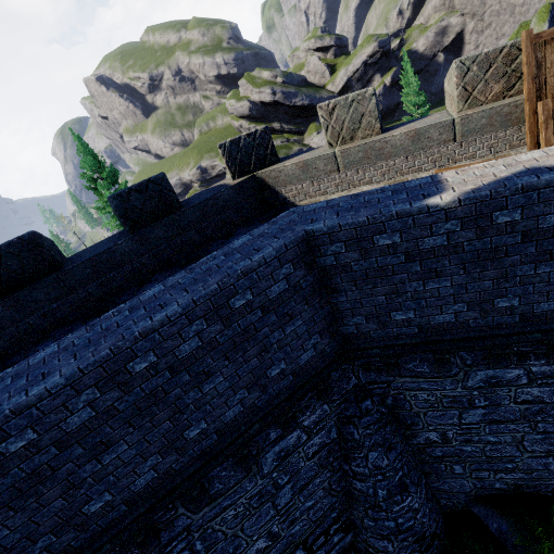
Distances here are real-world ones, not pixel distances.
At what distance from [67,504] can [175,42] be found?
9473 cm

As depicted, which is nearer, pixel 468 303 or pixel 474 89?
pixel 468 303

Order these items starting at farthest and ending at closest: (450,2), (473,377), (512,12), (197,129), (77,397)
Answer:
1. (197,129)
2. (450,2)
3. (512,12)
4. (473,377)
5. (77,397)

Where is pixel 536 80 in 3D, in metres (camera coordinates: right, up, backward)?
(5.11, 3.87, -6.54)

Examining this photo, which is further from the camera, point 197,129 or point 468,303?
point 197,129

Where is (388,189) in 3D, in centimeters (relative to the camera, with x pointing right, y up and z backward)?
(177, 138, -540)

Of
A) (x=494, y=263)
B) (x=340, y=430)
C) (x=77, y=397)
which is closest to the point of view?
(x=77, y=397)

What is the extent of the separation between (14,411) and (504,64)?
32.9ft

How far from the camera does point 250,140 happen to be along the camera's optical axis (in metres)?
8.85

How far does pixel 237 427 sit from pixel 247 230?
4.81 metres

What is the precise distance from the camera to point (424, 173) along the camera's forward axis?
8.08 m

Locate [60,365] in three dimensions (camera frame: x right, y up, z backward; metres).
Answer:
(-2.60, -1.07, -4.39)

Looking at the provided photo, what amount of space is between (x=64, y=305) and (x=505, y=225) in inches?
332

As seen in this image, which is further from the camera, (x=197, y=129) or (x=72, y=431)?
(x=197, y=129)

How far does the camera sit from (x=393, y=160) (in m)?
8.17

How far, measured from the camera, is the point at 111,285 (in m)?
8.17

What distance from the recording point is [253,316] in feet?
17.3

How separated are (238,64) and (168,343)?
81698mm

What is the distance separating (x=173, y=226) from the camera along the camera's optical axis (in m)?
8.48

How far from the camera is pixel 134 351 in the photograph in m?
4.53

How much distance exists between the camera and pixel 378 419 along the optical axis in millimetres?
7837

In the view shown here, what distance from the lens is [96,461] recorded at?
4.72 m

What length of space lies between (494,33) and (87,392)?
72114 mm
